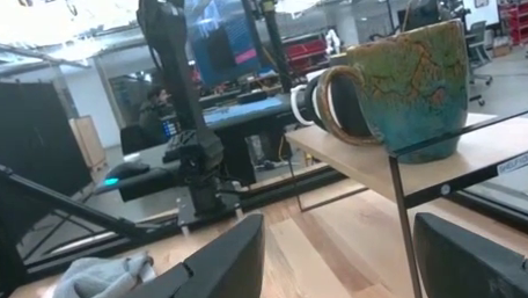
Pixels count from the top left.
<question>The mug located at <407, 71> doesn't move. Which way, right or left, does the grey-blue cloth located at <97, 280> need to travel in the image to reach it?</question>
<answer>Right</answer>
<question>Is the mug less wide than 6 cm? Reply YES or NO.</question>
<answer>NO</answer>
<question>Which way in the image, up or down, should the robot move the mug to put it at the grey-blue cloth located at <97, 280>?</question>
<answer>Down</answer>
<question>From the camera's point of view, does the mug need to move closer or farther to get to the grey-blue cloth located at <97, 280>?</question>
<answer>Farther</answer>
